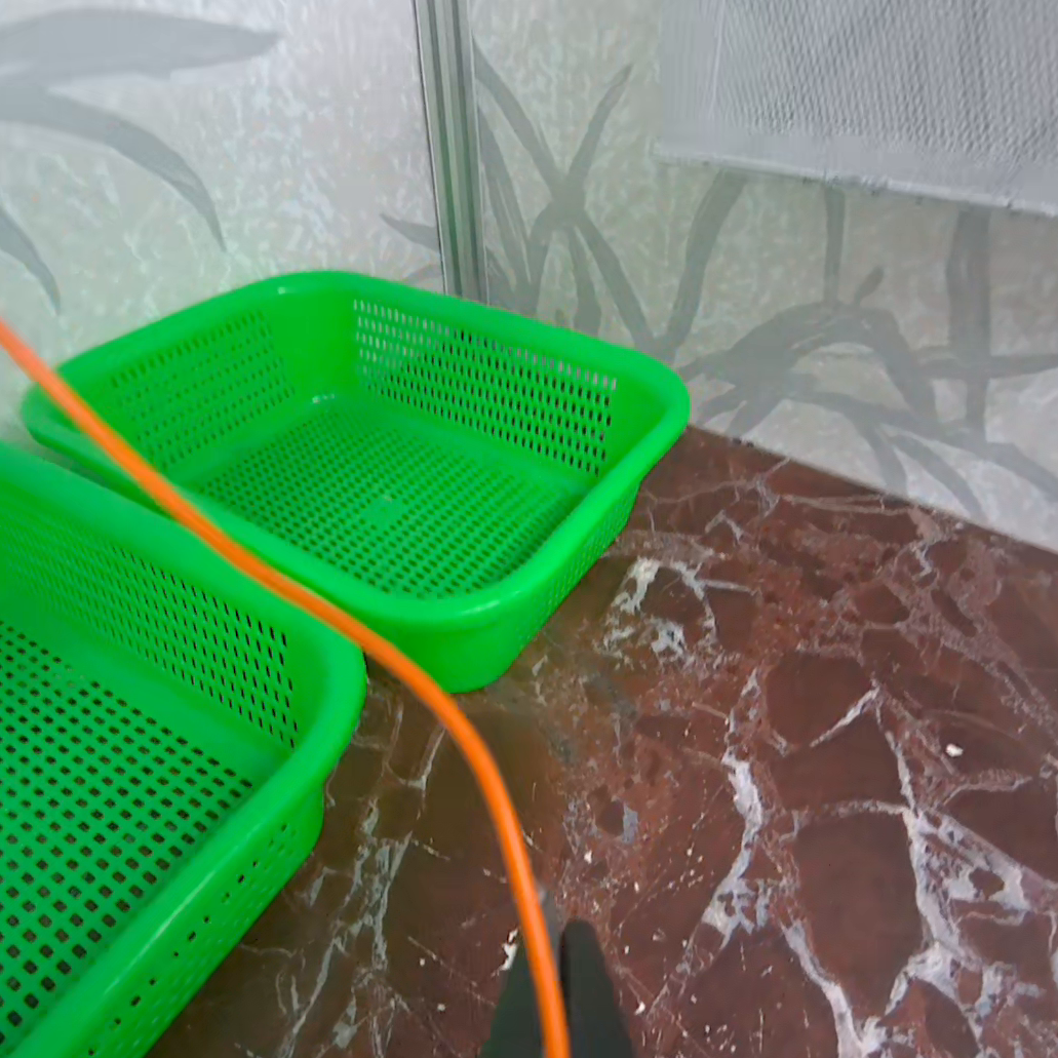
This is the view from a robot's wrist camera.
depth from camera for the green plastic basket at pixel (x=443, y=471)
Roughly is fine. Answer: 527 mm
